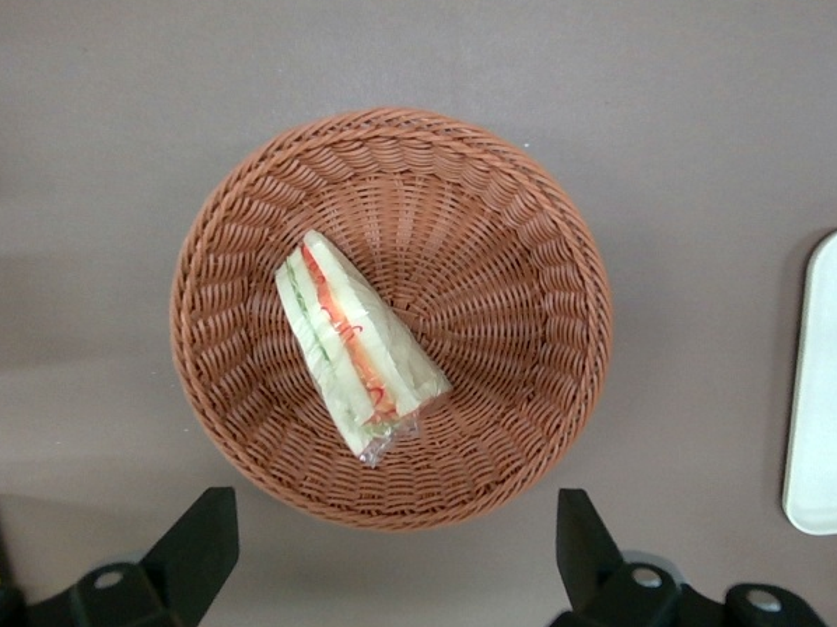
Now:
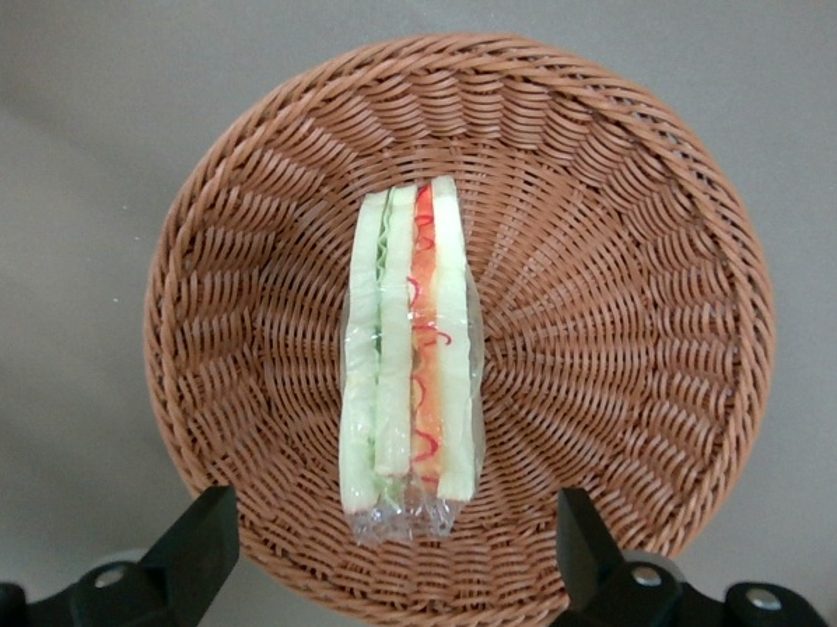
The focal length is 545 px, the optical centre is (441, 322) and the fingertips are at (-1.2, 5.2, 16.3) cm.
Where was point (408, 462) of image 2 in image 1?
[372, 408]
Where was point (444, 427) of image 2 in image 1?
[381, 377]
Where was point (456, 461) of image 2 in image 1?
[397, 392]
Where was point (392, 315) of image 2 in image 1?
[324, 334]
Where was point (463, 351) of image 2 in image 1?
[371, 329]
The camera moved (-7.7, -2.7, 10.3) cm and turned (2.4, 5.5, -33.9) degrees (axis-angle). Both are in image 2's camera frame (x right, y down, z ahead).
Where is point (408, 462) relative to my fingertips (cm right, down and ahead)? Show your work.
Same point in image 1: (372, 408)
Lens distortion: small
With the camera's turn undone = (372, 408) rotated by (-2.4, -5.5, 33.9) degrees = (276, 362)
Disparity in x = 276 - 408 = -132 px
Pixels from centre = 276 - 441 = -165 px
Depth = (focal length * move right - pixels from centre * move ahead) / disparity = (545 * (-7.7) - (-165) * 10.3) / (-132) = (-4196.5 - (-1699.5)) / (-132) = -2497 / (-132) = 18.9 cm
Right of the camera = (x - centre x) * depth / focal length = (408 - 441) * 18.9 / 545 = -1.1 cm
Down from the camera = (y - centre y) * depth / focal length = (462 - 322) * 18.9 / 545 = 4.9 cm
Offset = (right, down, depth) - fingertips = (-1.1, 4.9, 18.9) - (-1.2, 5.2, 16.3) = (0.1, -0.3, 2.6) cm
Between the fingers? no
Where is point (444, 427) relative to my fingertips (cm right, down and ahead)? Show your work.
Same point in image 1: (381, 377)
Lens distortion: small
With the camera's turn undone = (381, 377) rotated by (-2.4, -5.5, 33.9) degrees = (302, 341)
Disparity in x = 302 - 444 = -142 px
Pixels from centre = 302 - 441 = -139 px
Depth = (focal length * move right - pixels from centre * move ahead) / disparity = (545 * (-7.7) - (-139) * 10.3) / (-142) = (-4196.5 - (-1431.7)) / (-142) = -2764.8 / (-142) = 19.5 cm
Right of the camera = (x - centre x) * depth / focal length = (444 - 441) * 19.5 / 545 = 0.1 cm
Down from the camera = (y - centre y) * depth / focal length = (427 - 322) * 19.5 / 545 = 3.8 cm
Offset = (right, down, depth) - fingertips = (0.1, 3.8, 19.5) - (-1.2, 5.2, 16.3) = (1.3, -1.4, 3.2) cm
Between the fingers? no
